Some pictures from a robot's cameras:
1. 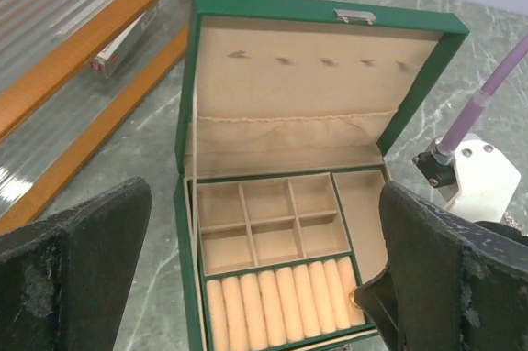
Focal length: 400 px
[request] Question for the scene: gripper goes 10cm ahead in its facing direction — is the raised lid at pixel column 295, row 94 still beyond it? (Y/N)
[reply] Y
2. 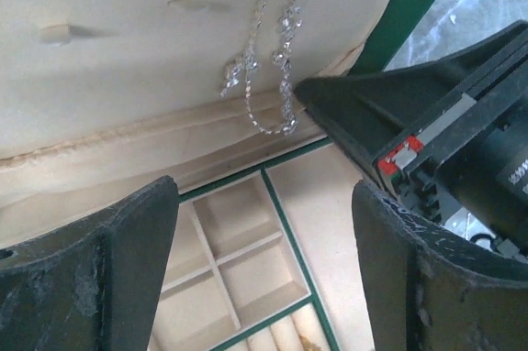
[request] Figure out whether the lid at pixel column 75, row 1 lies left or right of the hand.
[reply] left
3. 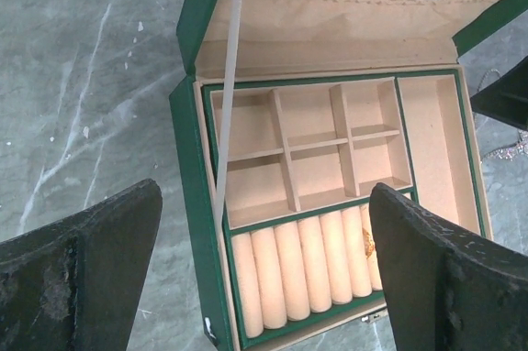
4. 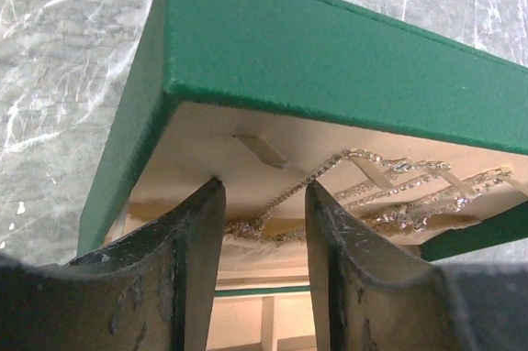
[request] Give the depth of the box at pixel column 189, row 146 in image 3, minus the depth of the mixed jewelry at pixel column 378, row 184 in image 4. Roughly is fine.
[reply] 8cm
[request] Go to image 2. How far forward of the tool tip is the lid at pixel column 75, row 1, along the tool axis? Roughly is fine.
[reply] around 2cm
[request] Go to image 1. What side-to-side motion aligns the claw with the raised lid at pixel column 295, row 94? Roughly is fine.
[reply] right 2cm
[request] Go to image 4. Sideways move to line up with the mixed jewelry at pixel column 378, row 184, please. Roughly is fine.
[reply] right 5cm
